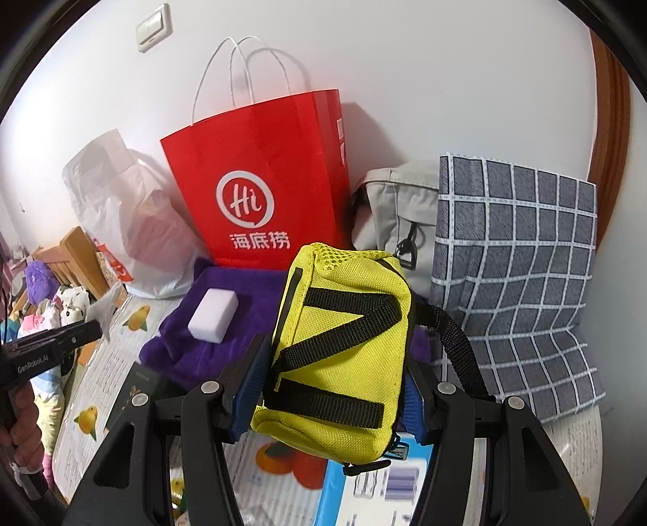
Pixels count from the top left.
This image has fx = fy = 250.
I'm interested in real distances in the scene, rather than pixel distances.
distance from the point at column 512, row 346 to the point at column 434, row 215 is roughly 20 cm
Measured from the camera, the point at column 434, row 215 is 26 cm away.
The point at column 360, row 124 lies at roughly 31 cm from the camera.
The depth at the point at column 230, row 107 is 31 cm.
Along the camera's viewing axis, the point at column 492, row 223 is 20 cm out.
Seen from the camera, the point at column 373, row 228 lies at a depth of 32 cm.
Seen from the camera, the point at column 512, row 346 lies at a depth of 24 cm.
